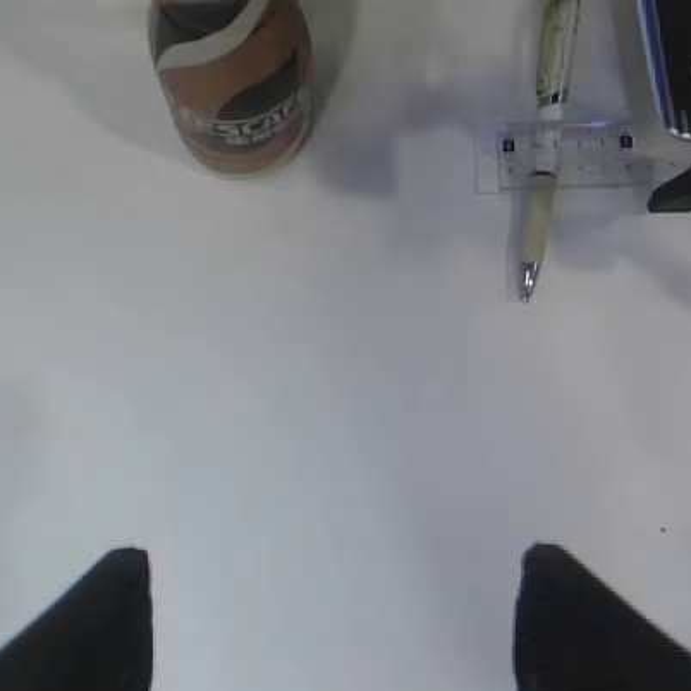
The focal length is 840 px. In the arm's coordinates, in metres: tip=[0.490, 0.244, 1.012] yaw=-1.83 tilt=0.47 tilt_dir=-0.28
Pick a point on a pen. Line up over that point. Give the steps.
Pen: at (554, 78)
Going straight down, the gripper lands at: (318, 517)
Gap right in the picture ≈ 0.100 m
Gap up in the picture ≈ 0.189 m
Picture right, in the arm's axes = (cos(yaw), sin(yaw)) = (cos(-1.83), sin(-1.83)) = (-0.256, -0.967)
Picture up, in the arm's axes = (-sin(yaw), cos(yaw)) = (0.967, -0.256)
Move = gap right * picture right + gap up * picture up = 0.100 * (-0.256, -0.967) + 0.189 * (0.967, -0.256) = (0.157, -0.145) m
Goal = tip + move = (0.490, 0.244) + (0.157, -0.145) = (0.647, 0.099) m
Length of the move = sqrt(0.157^2 + (-0.145)^2) = 0.214 m
Already lined up (within 0.02 m)? 0.214 >= 0.02, so no
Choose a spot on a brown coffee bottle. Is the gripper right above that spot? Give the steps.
Brown coffee bottle: at (234, 59)
Going straight down, the gripper lands at: (318, 517)
Gap right in the picture ≈ -0.029 m
Gap up in the picture ≈ 0.149 m
Picture right, in the arm's axes = (cos(yaw), sin(yaw)) = (cos(-1.83), sin(-1.83)) = (-0.256, -0.967)
Picture up, in the arm's axes = (-sin(yaw), cos(yaw)) = (0.967, -0.256)
Move = gap right * picture right + gap up * picture up = -0.029 * (-0.256, -0.967) + 0.149 * (0.967, -0.256) = (0.152, -0.010) m
Goal = tip + move = (0.490, 0.244) + (0.152, -0.010) = (0.642, 0.234) m
Length of the move = sqrt(0.152^2 + (-0.010)^2) = 0.152 m
Lined up (within 0.02 m)? 0.152 >= 0.02, so no
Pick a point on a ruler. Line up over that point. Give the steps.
Ruler: at (600, 155)
Going straight down, the gripper lands at: (318, 517)
Gap right in the picture ≈ 0.120 m
Gap up in the picture ≈ 0.156 m
Picture right, in the arm's axes = (cos(yaw), sin(yaw)) = (cos(-1.83), sin(-1.83)) = (-0.256, -0.967)
Picture up, in the arm's axes = (-sin(yaw), cos(yaw)) = (0.967, -0.256)
Move = gap right * picture right + gap up * picture up = 0.120 * (-0.256, -0.967) + 0.156 * (0.967, -0.256) = (0.120, -0.156) m
Goal = tip + move = (0.490, 0.244) + (0.120, -0.156) = (0.610, 0.088) m
Length of the move = sqrt(0.120^2 + (-0.156)^2) = 0.197 m
Already lined up (within 0.02 m)? 0.197 >= 0.02, so no
